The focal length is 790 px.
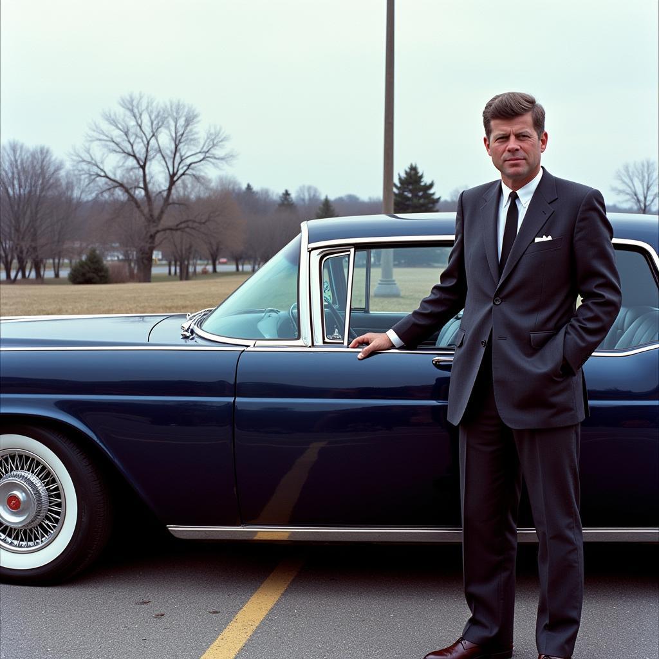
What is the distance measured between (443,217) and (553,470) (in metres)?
1.37

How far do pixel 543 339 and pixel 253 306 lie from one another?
147 centimetres

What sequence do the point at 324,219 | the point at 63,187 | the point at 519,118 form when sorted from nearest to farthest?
the point at 519,118 < the point at 324,219 < the point at 63,187

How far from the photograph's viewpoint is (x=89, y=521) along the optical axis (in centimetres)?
334

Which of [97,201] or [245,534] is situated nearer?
[245,534]

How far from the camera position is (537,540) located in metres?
3.00

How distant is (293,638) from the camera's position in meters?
2.93

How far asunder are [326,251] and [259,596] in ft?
4.87

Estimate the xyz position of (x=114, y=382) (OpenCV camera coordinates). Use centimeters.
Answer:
(-89, 22, 329)

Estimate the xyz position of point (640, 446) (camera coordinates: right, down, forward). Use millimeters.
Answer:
(1201, 452, 3051)

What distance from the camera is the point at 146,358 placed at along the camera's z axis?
3.32 meters

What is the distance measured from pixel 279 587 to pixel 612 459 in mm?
1487

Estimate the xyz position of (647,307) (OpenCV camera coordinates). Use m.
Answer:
(1.33, -0.09, 3.29)

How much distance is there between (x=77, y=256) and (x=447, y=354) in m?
67.0

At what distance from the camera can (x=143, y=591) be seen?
3.38 m

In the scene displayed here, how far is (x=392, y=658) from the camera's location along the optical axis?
9.12 ft

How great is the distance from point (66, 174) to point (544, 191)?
202ft

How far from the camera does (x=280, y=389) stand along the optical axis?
3160 millimetres

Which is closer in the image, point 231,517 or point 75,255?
point 231,517

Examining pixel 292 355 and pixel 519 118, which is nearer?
pixel 519 118

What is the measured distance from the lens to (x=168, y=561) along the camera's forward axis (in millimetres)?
3748

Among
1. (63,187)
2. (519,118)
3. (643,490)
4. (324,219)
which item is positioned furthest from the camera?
(63,187)

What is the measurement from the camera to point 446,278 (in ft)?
9.32
